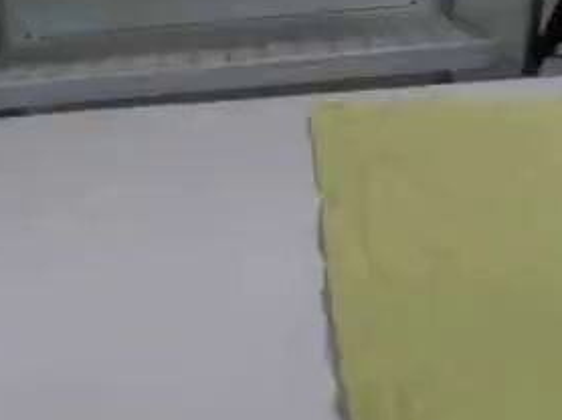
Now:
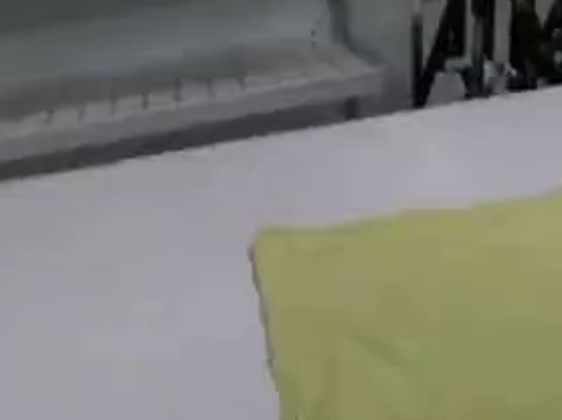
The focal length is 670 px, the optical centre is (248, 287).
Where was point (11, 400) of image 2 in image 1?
[42, 335]
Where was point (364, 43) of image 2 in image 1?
[470, 16]
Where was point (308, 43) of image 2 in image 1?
[407, 13]
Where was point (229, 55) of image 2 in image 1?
[323, 18]
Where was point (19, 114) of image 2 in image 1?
[98, 57]
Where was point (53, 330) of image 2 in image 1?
[101, 264]
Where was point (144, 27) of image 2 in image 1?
out of view
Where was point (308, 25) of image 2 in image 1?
out of view
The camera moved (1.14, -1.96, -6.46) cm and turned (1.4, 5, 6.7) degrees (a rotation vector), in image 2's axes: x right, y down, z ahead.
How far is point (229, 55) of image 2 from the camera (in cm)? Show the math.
Match in image 1: (323, 18)
Lens distortion: small
Without the rotation = (323, 18) rotated by (-1.4, -5, -6.7) degrees = (233, 34)
Parallax in y = 34 - 55 = -21 px
Pixels from centre = 34 - 287 = -253 px
Depth = (focal length · move down - pixels from centre · move ahead) / parallax = (670 · (-1.96) - (-253) · (-6.46)) / (-21) = (-1313.2 - 1634.38) / (-21) = -2947.58 / (-21) = 140.4 cm
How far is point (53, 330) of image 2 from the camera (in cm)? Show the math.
Match in image 1: (101, 264)
Lens distortion: small
Without the rotation = (101, 264) rotated by (-1.4, -5, -6.7) degrees = (38, 301)
Parallax in y = 301 - 330 = -29 px
Pixels from centre = 301 - 287 = 14 px
Depth = (focal length · move down - pixels from centre · move ahead) / parallax = (670 · (-1.96) - 14 · (-6.46)) / (-29) = (-1313.2 - (-90.44)) / (-29) = -1222.76 / (-29) = 42.2 cm
